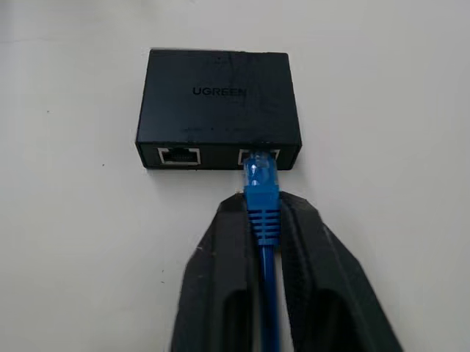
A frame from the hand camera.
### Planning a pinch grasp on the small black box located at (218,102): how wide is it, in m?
0.058 m

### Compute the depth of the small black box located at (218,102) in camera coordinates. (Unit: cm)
10.7 cm

